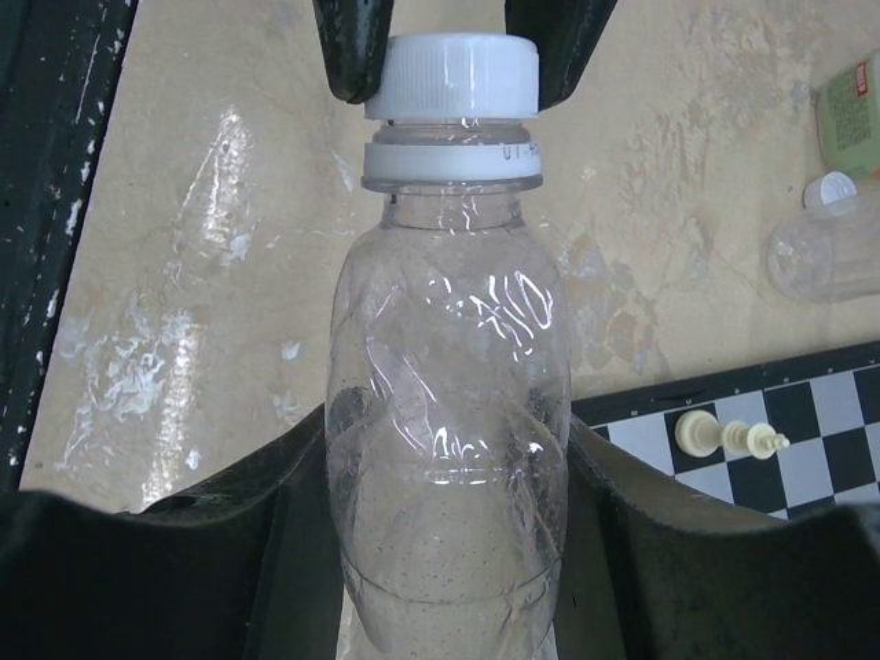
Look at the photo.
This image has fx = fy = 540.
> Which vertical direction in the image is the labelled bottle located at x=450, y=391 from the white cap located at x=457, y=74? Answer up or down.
down
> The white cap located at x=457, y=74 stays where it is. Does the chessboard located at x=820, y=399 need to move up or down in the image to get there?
up
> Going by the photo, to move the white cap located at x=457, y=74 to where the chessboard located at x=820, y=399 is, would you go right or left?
right
